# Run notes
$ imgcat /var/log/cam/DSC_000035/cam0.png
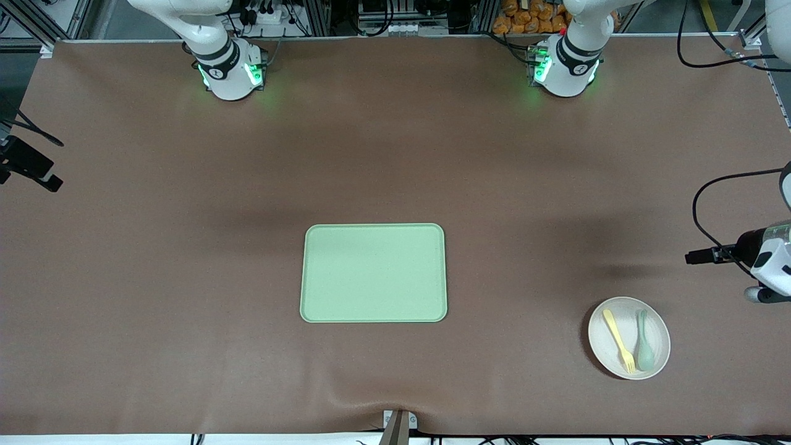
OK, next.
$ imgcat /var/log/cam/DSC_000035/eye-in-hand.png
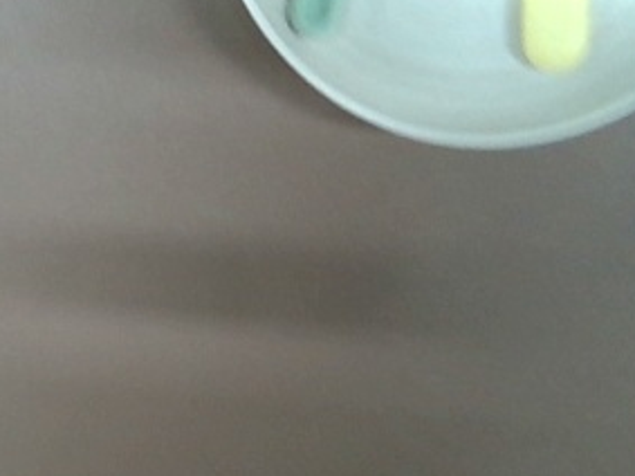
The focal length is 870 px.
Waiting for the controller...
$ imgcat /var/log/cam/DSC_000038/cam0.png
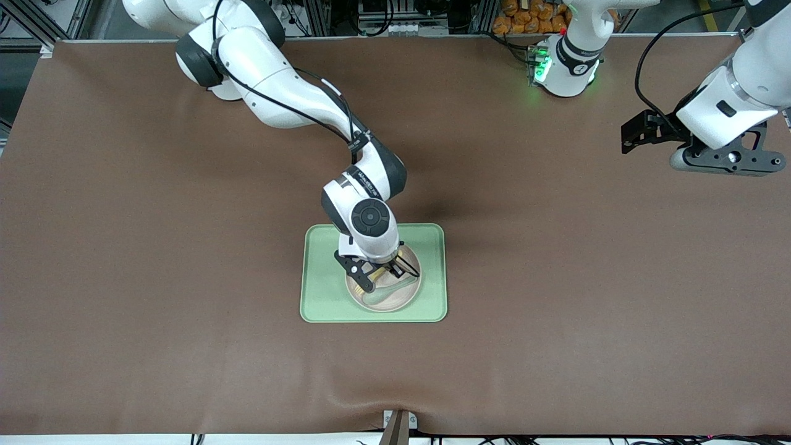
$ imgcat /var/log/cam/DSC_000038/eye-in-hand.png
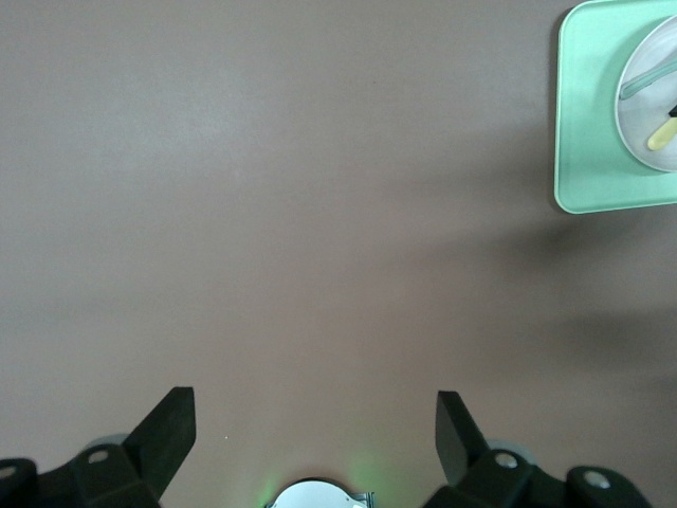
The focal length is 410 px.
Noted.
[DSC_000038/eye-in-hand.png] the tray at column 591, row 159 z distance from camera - 560 mm.
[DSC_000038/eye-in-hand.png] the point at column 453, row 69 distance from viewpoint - 531 mm.
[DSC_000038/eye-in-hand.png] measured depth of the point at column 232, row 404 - 662 mm.
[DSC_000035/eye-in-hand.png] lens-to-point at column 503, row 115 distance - 334 mm.
